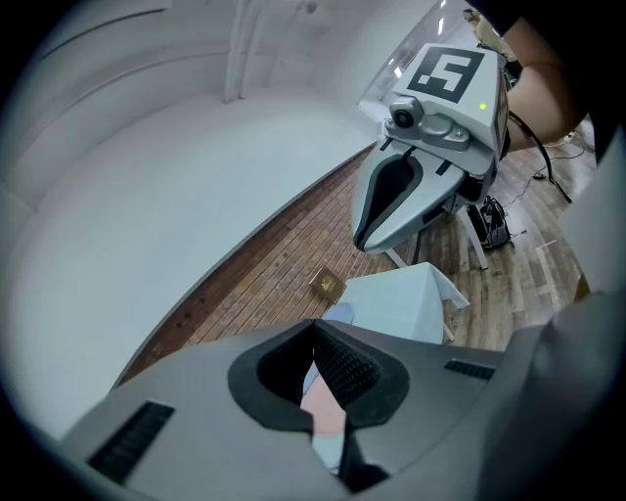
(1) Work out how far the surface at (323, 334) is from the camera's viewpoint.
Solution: 0.090 m
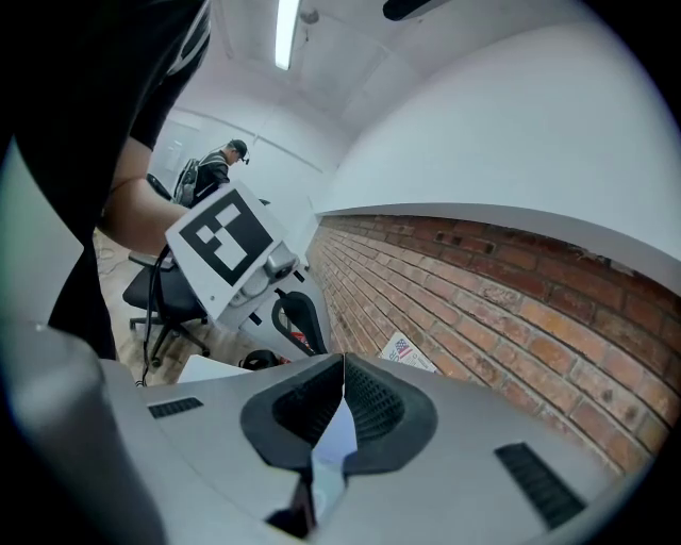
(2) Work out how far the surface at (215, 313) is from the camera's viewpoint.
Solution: 0.091 m
